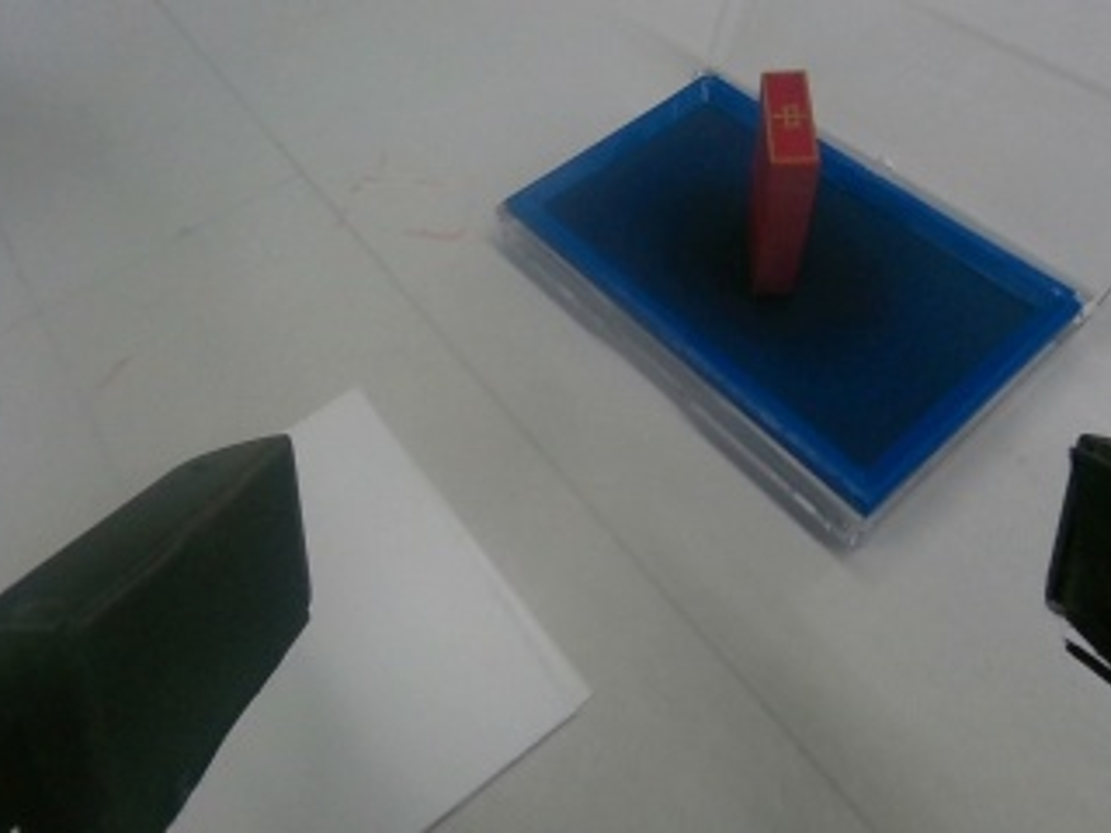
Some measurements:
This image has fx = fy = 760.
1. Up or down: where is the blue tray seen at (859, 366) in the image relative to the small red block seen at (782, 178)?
down
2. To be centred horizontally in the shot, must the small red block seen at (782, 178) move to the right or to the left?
left
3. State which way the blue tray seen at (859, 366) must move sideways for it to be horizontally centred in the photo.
left
